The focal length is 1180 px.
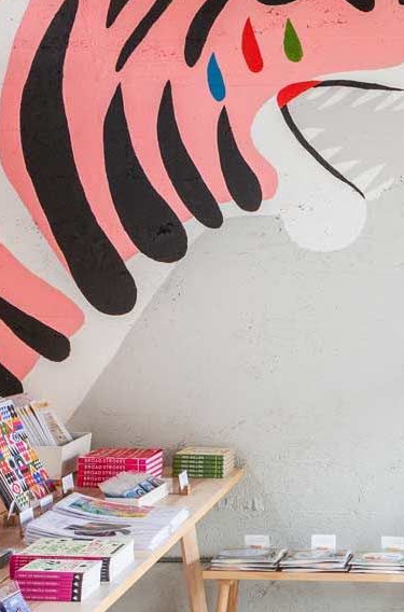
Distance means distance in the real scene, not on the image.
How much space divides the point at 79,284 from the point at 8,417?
2.74ft

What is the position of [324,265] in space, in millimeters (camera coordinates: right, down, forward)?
(455, -150, 4371)

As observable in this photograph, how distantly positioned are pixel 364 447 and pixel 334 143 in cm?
113

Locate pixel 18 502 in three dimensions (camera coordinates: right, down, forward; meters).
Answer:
(-0.54, 0.58, 3.48)

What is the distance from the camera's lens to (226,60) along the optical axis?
14.3 feet

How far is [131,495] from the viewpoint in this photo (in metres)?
3.67

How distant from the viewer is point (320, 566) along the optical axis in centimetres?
407

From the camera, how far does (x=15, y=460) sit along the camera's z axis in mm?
3639

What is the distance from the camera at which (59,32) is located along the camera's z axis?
4.44 metres

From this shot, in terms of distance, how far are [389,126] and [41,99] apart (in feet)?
4.33

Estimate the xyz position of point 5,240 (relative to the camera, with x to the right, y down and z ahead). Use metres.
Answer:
(-0.75, -0.25, 4.49)

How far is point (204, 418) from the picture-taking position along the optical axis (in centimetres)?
445

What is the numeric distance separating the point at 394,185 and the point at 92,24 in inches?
51.1

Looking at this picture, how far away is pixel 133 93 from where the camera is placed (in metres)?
4.42

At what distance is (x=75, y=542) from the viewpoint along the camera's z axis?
3.09 m

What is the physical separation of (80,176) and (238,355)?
91 cm

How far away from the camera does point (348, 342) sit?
14.4 ft

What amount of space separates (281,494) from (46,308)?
1.12 m
